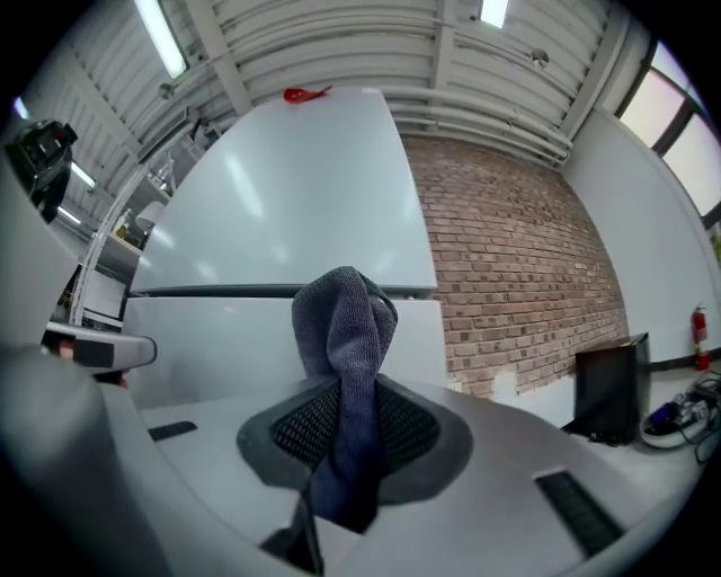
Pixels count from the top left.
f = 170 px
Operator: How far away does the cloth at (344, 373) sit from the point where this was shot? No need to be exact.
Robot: 9 centimetres
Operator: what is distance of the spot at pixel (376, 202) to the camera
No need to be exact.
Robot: 19 centimetres
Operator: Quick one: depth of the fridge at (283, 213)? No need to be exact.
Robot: 18 centimetres
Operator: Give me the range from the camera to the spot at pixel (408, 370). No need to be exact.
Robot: 13 centimetres
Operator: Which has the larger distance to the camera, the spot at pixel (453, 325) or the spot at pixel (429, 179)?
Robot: the spot at pixel (429, 179)
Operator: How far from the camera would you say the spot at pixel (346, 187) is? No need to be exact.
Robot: 20 centimetres
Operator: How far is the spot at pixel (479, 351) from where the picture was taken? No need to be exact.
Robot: 66 centimetres
